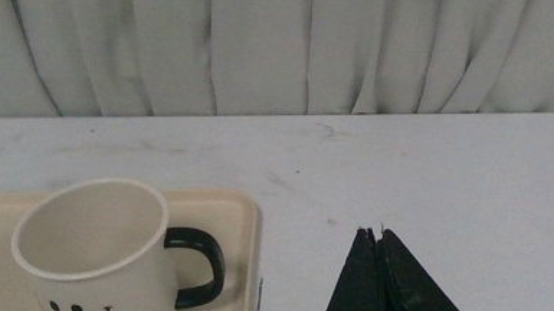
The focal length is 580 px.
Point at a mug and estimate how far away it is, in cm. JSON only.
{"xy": [89, 245], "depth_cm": 41.1}
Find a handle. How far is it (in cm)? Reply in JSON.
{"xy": [179, 238], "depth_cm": 35.9}
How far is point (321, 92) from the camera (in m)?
0.617
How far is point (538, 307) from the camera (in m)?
0.412
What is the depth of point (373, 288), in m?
0.081
